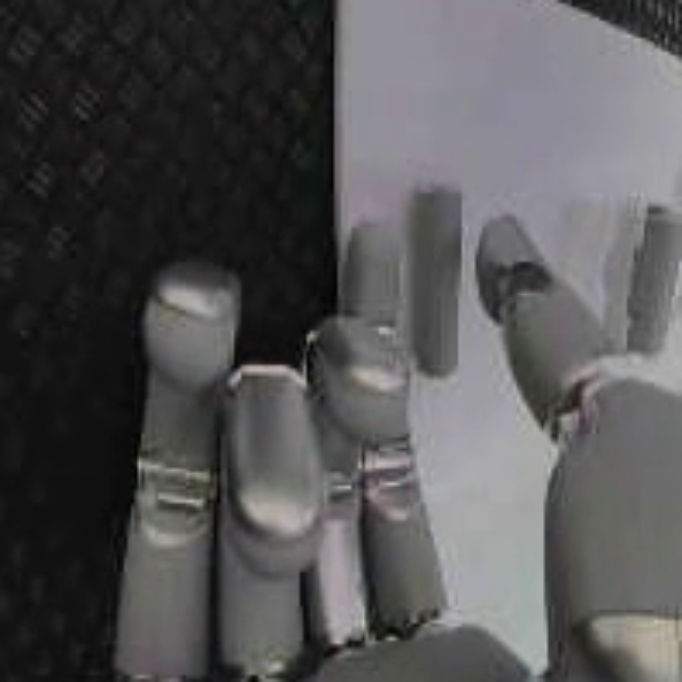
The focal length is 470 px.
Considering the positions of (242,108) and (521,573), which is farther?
(521,573)

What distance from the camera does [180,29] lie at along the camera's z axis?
10.6cm

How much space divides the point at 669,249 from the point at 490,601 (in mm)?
177

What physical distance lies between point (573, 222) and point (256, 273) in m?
0.140

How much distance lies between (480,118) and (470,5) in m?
0.032

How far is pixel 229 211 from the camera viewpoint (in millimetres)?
125

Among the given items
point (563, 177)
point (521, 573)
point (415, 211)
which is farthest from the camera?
point (521, 573)

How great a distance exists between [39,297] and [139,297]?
2.7cm

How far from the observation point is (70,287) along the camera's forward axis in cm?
11.1

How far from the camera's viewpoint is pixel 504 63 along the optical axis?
0.483 feet

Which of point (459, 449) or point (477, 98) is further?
point (459, 449)

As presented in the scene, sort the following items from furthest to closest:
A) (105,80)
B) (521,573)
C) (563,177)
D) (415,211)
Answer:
(521,573), (563,177), (415,211), (105,80)

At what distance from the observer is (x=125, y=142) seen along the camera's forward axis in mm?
108

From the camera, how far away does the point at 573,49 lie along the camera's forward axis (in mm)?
159

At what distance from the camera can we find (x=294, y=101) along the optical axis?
0.408 feet

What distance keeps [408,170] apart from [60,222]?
101 millimetres

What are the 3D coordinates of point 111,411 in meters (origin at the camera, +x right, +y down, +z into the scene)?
(-0.065, 0.015, 0.123)

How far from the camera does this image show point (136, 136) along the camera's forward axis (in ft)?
0.357

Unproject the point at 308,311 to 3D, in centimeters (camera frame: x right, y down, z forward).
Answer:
(-1.0, -0.7, 14.4)

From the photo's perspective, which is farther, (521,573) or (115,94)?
(521,573)

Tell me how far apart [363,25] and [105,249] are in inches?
3.36

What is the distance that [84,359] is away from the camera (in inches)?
4.59

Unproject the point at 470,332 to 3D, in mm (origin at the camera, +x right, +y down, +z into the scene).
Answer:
(50, -3, 172)
